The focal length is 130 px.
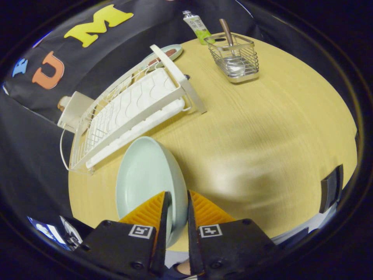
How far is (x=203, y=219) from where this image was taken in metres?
0.077

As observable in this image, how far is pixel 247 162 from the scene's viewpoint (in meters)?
0.158

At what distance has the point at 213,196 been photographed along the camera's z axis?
0.153 meters

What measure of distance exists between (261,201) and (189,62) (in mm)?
429

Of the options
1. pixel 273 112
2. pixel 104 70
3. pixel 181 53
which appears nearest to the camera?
pixel 273 112

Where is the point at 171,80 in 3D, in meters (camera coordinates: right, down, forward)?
(-0.038, -0.180, 0.295)

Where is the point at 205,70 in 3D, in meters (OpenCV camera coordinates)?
(0.053, -0.207, 0.273)

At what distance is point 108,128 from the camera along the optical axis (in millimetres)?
327

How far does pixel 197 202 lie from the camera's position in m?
0.105

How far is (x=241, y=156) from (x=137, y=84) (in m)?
0.406

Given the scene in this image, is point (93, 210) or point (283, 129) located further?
point (93, 210)

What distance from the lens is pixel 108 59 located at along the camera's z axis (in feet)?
1.459

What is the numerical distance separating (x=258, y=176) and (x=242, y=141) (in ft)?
0.211

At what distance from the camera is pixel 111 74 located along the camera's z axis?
54.3 cm

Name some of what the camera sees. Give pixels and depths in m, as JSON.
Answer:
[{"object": "wooden table", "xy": [275, 136], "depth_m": 0.154}]

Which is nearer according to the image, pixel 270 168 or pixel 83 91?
pixel 270 168

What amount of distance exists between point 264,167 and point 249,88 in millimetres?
168

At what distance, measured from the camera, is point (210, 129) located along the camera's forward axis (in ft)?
0.670
